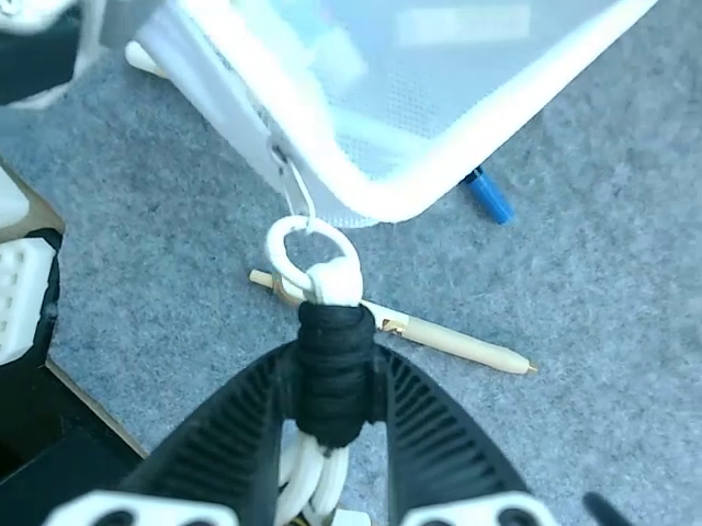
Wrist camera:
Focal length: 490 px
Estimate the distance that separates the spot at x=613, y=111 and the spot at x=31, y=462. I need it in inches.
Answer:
~11.7 in
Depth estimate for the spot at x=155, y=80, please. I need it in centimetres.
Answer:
~22.6 cm
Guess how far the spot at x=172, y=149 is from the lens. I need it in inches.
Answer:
~9.0 in
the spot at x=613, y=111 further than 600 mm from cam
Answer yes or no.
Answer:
no
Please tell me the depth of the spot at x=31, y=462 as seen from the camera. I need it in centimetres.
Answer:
~19.5 cm
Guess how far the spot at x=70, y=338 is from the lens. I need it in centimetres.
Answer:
~23.3 cm
